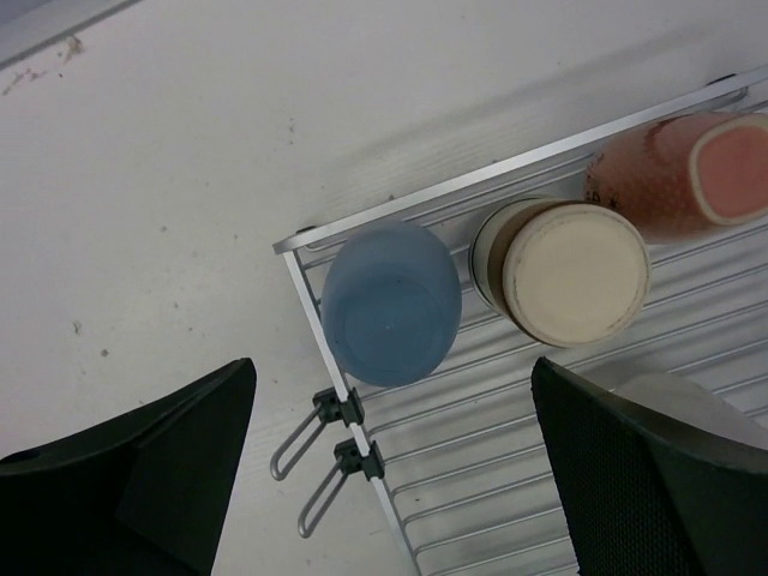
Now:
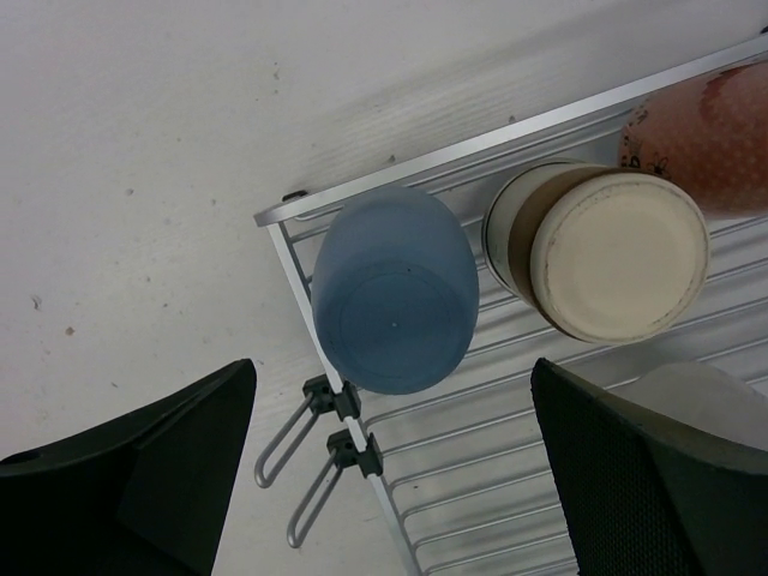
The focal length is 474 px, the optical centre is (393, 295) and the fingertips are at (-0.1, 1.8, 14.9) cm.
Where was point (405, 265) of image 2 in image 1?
[395, 277]
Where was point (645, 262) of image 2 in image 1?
[596, 276]
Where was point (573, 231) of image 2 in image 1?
[535, 251]
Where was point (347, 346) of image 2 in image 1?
[349, 346]
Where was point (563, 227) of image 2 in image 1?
[527, 248]
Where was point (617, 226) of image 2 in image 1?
[571, 246]
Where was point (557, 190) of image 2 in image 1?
[523, 218]
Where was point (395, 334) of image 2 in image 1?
[389, 334]
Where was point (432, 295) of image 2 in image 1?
[418, 300]
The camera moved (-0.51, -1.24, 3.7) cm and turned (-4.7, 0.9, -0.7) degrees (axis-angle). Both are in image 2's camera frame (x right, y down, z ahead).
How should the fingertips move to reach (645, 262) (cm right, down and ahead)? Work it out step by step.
Same point in image 1: (596, 276)
Lens distortion: small
Corrected for the turn = (596, 276) rotated by (4.7, -0.9, 0.7) degrees = (589, 240)
Shift in x = 589 - 645 = -56 px
Pixels from centre = 589 - 393 = 196 px
Depth = (focal length × move right - pixels from centre × move ahead) / shift = (474 × (-0.51) - 196 × 3.7) / (-56) = (-241.74 - 725.2) / (-56) = -966.94 / (-56) = 17.3 cm
Right of the camera = (x - centre x) × depth / focal length = (645 - 393) × 17.3 / 474 = 9.2 cm
Down from the camera = (y - centre y) × depth / focal length = (262 - 295) × 17.3 / 474 = -1.2 cm
From the fingertips = (right, down, depth) - fingertips = (9.2, -1.2, 17.3) - (-0.1, 1.8, 14.9) = (9.3, -3.0, 2.4) cm
Is that point where the fingertips would close? no
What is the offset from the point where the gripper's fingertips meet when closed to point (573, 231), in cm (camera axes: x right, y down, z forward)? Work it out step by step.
Same point in image 1: (535, 251)
Lens distortion: small
Corrected for the turn = (535, 251) rotated by (4.7, -0.9, 0.7) degrees = (529, 213)
Shift in x = 529 - 573 = -44 px
Pixels from centre = 529 - 393 = 136 px
Depth = (focal length × move right - pixels from centre × move ahead) / shift = (474 × (-0.51) - 136 × 3.7) / (-44) = (-241.74 - 503.2) / (-44) = -744.94 / (-44) = 16.9 cm
Right of the camera = (x - centre x) × depth / focal length = (573 - 393) × 16.9 / 474 = 6.4 cm
Down from the camera = (y - centre y) × depth / focal length = (231 - 295) × 16.9 / 474 = -2.3 cm
From the fingertips = (right, down, depth) - fingertips = (6.4, -2.3, 16.9) - (-0.1, 1.8, 14.9) = (6.5, -4.1, 2.0) cm
Is that point where the fingertips would close? no
